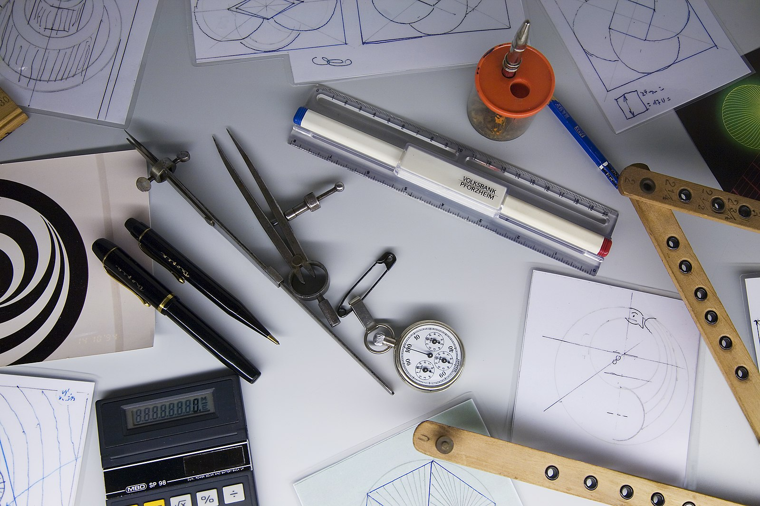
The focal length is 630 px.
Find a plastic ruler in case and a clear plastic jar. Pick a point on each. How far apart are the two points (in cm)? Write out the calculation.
Plastic ruler in case: pixel (455, 179), depth ≈ 37.7 cm
Clear plastic jar: pixel (508, 93), depth ≈ 35.9 cm
Gap in the image plane ≈ 5.5 cm
Depth gap = 37.7 - 35.9 = 1.8 cm
Straight-line distance = √(gap in the image plane² + depth gap²) = √(5.5² + 1.8²) = 5.8 cm
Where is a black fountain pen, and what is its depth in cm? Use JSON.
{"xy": [170, 305], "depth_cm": 36.9}
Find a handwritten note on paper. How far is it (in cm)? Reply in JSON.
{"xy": [606, 377], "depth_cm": 38.1}
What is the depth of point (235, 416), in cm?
37.1
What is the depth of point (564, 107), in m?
0.399
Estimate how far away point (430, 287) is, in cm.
38.6
